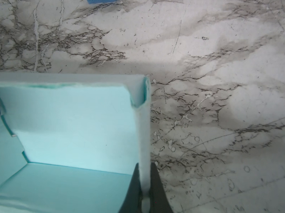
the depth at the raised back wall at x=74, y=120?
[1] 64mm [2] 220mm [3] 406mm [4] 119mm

4

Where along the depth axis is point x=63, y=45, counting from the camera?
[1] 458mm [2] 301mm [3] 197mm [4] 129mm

3

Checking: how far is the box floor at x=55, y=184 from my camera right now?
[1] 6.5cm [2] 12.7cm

2

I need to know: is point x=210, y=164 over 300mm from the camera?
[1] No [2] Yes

1

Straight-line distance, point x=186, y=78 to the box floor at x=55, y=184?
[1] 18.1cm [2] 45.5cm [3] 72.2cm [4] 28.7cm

1

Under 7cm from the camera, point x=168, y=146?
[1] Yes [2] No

2

